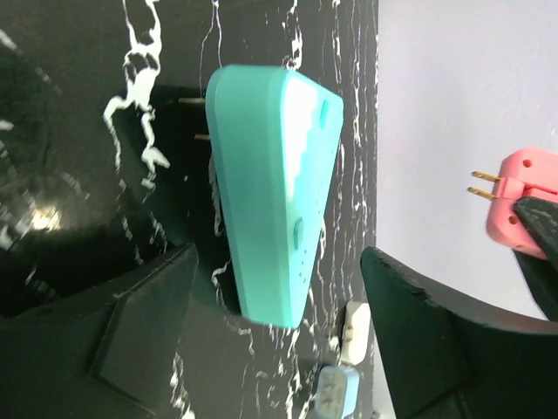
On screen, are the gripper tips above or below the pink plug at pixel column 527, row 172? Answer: Below
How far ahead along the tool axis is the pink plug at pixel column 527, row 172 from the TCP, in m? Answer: 0.080 meters
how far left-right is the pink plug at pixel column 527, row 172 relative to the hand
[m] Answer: Right by 0.161 meters
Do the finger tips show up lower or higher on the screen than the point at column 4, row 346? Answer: Higher
